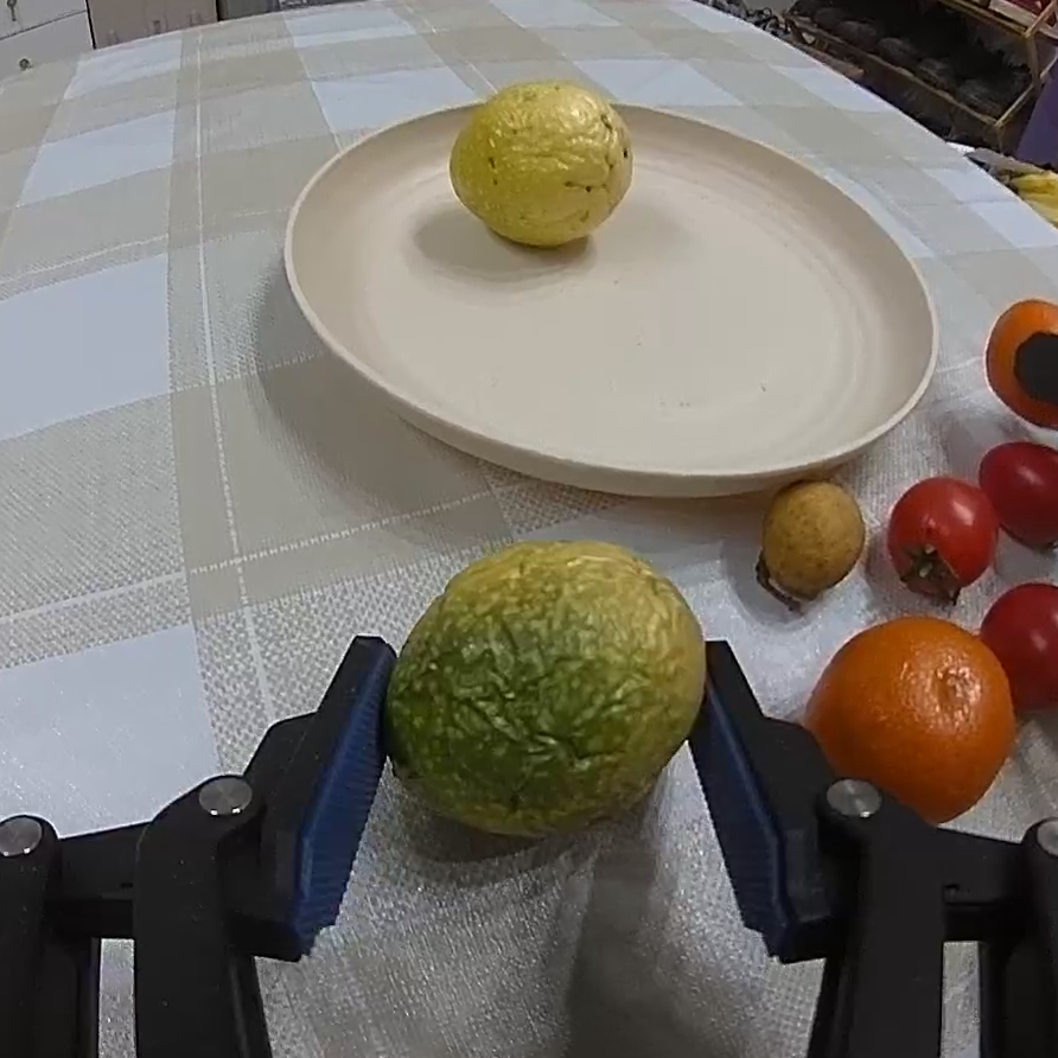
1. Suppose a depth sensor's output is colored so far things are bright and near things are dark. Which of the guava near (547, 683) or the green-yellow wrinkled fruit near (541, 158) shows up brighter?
the green-yellow wrinkled fruit
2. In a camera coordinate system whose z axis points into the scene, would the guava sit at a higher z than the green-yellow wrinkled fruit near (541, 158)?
no
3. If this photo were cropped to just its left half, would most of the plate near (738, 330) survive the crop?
no
